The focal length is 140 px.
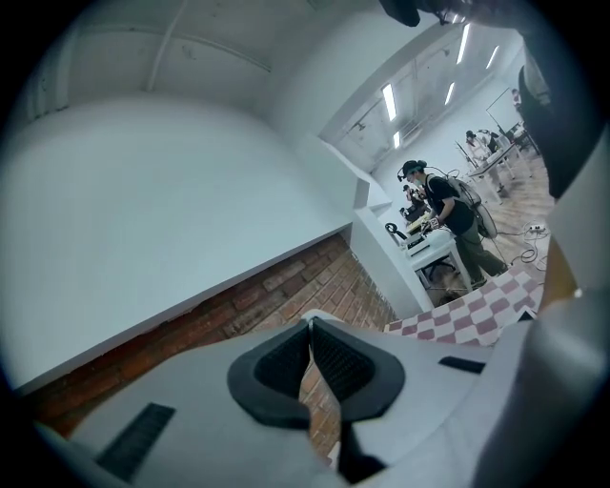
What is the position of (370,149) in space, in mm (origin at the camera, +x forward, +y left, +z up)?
(3566, -1838, 2874)

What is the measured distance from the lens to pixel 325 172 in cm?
95.9

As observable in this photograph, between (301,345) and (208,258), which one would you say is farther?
(208,258)

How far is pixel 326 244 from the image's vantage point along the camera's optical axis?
87.5 cm

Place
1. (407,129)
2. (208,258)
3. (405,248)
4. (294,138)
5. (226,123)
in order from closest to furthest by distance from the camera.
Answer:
1. (208,258)
2. (226,123)
3. (294,138)
4. (405,248)
5. (407,129)

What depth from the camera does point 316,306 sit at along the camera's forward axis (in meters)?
0.58

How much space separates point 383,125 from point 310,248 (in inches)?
167.37

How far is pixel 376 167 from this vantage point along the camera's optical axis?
191.99 inches

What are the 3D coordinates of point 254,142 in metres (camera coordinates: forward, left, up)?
(0.765, 0.336, 0.661)

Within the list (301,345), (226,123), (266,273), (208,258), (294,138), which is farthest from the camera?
(294,138)

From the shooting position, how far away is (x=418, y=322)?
59.8 centimetres

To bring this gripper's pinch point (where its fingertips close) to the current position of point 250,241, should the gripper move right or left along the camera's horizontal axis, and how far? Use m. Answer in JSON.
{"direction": "left", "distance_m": 0.171}

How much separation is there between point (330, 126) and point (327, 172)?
477 mm

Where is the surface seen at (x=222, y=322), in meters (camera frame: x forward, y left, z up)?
(0.346, 0.243, -0.217)

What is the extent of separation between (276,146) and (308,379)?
134.3 cm

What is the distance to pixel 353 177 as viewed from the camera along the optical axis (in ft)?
2.85

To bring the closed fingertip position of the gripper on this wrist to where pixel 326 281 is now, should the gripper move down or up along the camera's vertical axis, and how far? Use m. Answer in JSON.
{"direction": "down", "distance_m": 0.122}

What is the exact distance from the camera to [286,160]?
0.88 metres

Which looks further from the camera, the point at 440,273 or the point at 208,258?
the point at 440,273

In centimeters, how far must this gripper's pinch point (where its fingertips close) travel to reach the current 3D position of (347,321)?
63.1

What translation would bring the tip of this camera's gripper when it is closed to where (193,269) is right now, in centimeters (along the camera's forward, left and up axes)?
(14.9, 25.4, 0.4)

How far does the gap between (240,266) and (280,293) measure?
0.749 feet

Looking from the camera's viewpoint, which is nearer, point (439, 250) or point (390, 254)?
point (390, 254)

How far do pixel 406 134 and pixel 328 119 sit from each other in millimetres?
5467

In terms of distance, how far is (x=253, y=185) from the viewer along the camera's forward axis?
530 mm

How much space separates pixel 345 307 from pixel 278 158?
957 mm

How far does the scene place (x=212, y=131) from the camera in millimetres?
564
